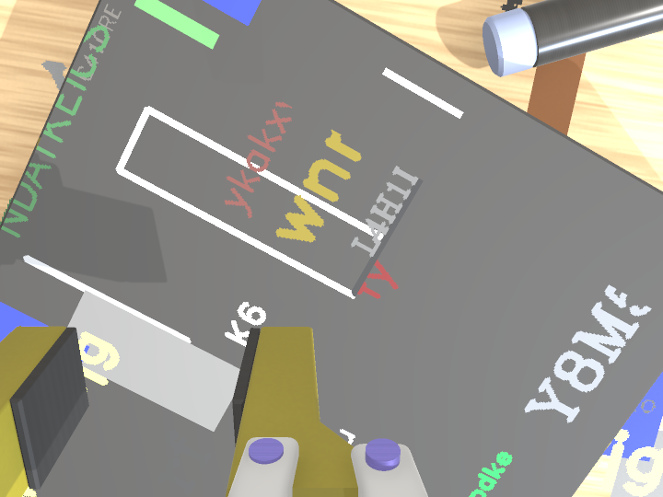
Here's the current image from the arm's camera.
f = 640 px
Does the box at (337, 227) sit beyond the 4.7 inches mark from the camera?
Yes
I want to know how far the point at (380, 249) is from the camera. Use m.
Maybe 0.159 meters.
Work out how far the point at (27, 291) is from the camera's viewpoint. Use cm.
The point at (27, 291) sits about 16.2 centimeters away.
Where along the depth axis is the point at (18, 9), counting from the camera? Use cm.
Estimated at 17.4 centimeters.
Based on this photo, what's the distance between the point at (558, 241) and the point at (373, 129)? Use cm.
They're about 5.3 centimeters apart.
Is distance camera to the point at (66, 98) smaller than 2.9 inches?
No
